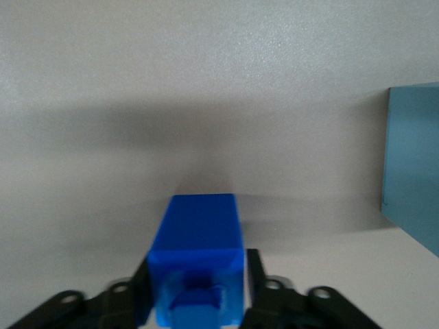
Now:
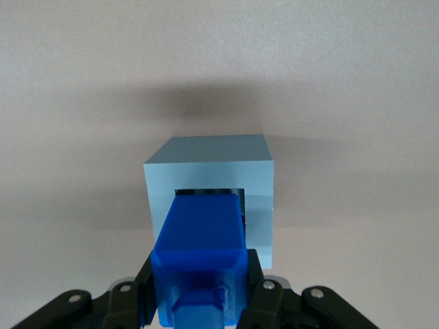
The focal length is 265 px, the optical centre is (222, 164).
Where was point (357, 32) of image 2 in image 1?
out of view
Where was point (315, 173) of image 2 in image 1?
out of view
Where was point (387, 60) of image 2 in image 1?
out of view
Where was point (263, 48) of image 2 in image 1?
out of view
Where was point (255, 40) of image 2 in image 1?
out of view
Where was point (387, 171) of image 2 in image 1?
out of view
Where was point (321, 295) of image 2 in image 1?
on the gripper
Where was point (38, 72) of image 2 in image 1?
out of view
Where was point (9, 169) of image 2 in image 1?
[124, 161]
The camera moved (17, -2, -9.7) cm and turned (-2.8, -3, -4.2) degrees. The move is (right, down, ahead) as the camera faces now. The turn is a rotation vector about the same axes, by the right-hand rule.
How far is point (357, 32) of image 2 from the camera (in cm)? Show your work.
In image 1: out of view, so can't triangulate
Depth ≈ 21.8 cm
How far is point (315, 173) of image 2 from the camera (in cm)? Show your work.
In image 1: out of view, so can't triangulate
Depth ≈ 26.1 cm
